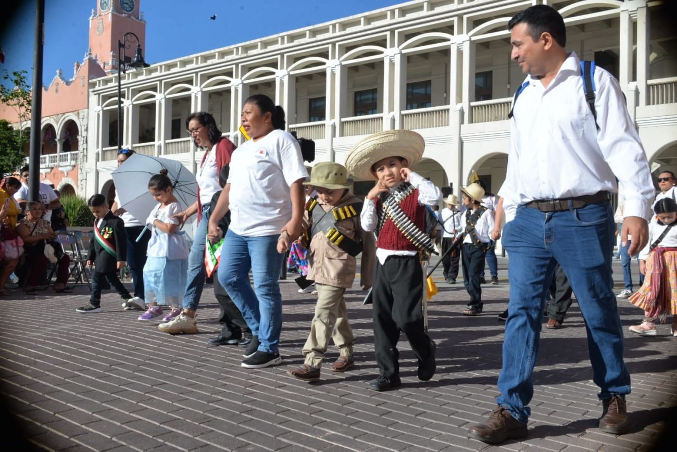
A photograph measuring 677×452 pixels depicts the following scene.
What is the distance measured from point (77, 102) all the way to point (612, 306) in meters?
38.5

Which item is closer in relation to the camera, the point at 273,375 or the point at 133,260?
the point at 273,375

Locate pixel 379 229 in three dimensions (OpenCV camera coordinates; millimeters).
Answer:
(296, 24, 4445)

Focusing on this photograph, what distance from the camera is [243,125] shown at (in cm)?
511

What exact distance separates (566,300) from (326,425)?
475 cm

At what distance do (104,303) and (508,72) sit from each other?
19.9 metres

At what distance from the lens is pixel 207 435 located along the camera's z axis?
314cm

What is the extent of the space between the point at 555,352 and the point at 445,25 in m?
19.8

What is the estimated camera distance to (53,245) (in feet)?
36.0

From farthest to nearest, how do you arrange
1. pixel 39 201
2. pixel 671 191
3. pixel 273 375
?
pixel 39 201
pixel 671 191
pixel 273 375

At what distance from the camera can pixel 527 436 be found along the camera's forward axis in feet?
10.6

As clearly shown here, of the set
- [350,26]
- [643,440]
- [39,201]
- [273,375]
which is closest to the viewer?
[643,440]

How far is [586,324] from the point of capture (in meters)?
3.29

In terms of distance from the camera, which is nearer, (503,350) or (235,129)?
(503,350)

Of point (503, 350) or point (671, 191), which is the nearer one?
point (503, 350)

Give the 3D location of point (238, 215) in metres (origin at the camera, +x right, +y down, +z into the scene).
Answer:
(-0.79, -0.08, 4.90)

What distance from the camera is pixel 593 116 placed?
3.16m

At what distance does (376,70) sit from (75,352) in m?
24.3

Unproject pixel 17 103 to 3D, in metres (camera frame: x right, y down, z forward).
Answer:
(-4.89, -1.86, 9.49)

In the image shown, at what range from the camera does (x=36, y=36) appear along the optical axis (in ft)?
7.55

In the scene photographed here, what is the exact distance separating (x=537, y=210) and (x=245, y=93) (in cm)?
2703

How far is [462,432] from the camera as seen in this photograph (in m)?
3.30

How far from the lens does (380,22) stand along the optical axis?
956 inches
